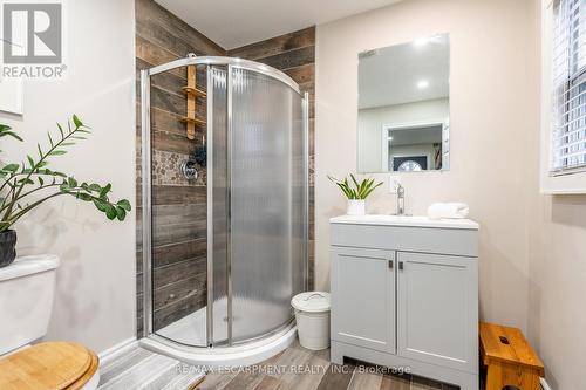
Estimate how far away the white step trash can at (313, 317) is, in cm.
187.6
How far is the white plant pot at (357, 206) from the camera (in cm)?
200.8
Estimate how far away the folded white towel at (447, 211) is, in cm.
166.0
